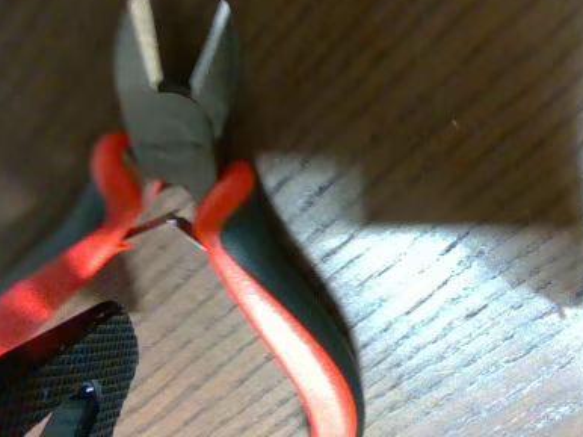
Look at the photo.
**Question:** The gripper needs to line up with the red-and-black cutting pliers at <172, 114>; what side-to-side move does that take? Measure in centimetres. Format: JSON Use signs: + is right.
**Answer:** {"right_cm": -2.7}

